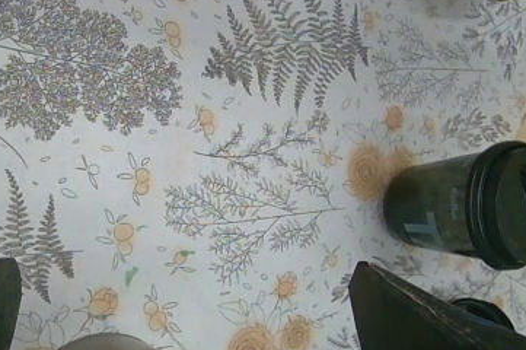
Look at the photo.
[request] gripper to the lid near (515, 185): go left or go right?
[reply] Right, I think.
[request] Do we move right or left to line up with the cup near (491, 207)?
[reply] Should be right.
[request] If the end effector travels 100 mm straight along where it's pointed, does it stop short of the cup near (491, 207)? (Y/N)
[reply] Y.
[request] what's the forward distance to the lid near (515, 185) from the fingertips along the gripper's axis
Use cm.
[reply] Looks like 17.4 cm.
